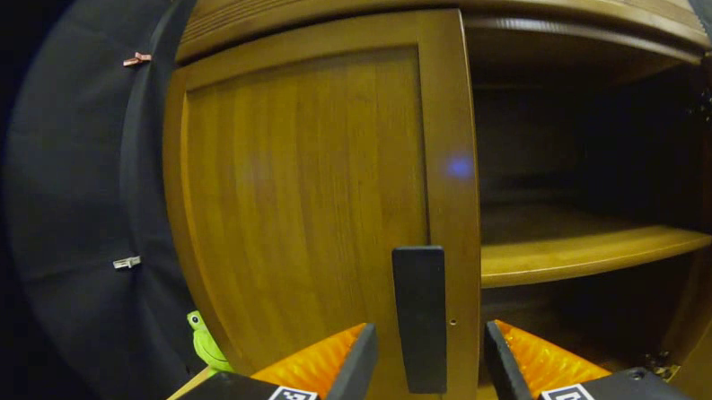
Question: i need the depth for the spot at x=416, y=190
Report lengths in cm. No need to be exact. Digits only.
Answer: 18

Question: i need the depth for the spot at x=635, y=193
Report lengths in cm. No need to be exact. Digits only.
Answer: 25

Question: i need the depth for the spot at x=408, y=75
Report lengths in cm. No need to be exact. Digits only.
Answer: 17

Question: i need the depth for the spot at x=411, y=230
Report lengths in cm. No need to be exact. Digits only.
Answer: 19

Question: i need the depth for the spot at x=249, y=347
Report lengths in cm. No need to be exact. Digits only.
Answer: 25

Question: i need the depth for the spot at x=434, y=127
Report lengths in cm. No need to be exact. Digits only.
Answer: 17

